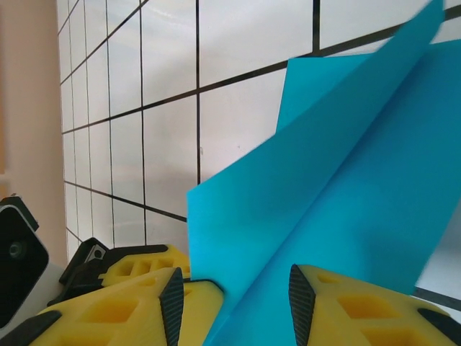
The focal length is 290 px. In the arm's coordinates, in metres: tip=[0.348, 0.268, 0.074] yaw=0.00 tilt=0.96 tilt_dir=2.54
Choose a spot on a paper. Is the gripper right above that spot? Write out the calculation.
Paper: pixel (348, 201)
Where the gripper would land: (326, 252)
Offset right in the picture ≈ 0.011 m
Offset up in the picture ≈ 0.023 m
Picture right, in the arm's axes = (cos(yaw), sin(yaw)) = (cos(0.00), sin(0.00)) = (1.000, 0.000)
Picture up, in the arm's axes = (-sin(yaw), cos(yaw)) = (0.000, 1.000)
Move = offset right × picture right + offset up × picture up = 0.011 × (1.000, 0.000) + 0.023 × (0.000, 1.000) = (0.011, 0.023) m
Target = tip + move = (0.348, 0.268) + (0.011, 0.023) = (0.359, 0.291) m
Distance to move = √(0.011² + 0.023²) = 0.025 m
Lined up (within 0.02 m)? 0.025 ≥ 0.02, so no
